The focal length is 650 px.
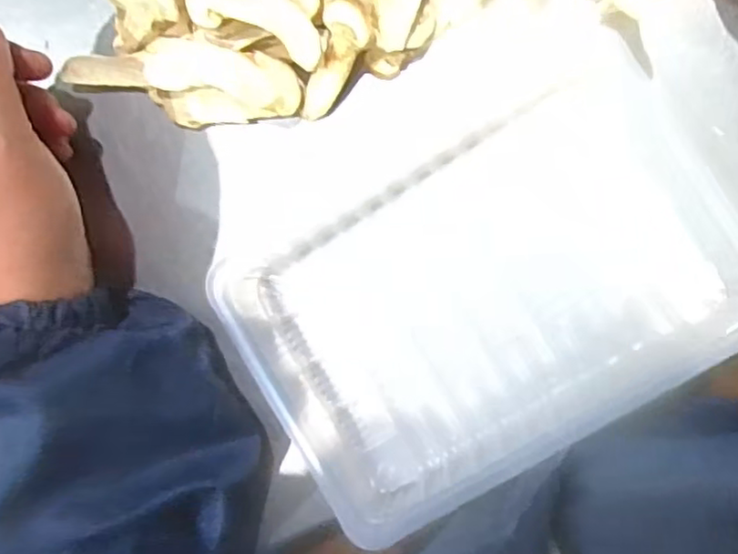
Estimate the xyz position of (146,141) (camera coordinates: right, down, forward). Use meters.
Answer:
(-0.110, -0.067, 0.327)

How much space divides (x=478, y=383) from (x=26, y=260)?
0.199 meters

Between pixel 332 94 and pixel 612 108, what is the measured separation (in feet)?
0.420

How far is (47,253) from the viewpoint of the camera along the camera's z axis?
0.901 ft

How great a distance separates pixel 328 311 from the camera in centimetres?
31.4

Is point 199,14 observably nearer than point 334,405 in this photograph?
Yes

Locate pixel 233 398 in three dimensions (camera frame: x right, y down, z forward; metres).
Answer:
(-0.061, 0.055, 0.304)

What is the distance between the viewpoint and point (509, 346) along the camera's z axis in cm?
29.6

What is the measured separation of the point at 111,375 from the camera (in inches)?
10.39

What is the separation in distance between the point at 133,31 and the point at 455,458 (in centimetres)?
25.0

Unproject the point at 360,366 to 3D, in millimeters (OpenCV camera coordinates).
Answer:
(-4, 42, 314)

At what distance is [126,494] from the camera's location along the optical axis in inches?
10.78

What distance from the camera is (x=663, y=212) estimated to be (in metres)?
0.282

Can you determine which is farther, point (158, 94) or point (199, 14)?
point (158, 94)

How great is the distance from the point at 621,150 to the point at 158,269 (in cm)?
22.8

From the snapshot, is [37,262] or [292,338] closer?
[37,262]

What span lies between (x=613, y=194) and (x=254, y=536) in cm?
23.3

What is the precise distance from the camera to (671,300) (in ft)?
0.924

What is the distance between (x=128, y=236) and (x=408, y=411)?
0.163 meters

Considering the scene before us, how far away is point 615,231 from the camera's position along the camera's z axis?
0.288 meters

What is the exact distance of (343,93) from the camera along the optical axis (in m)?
0.302
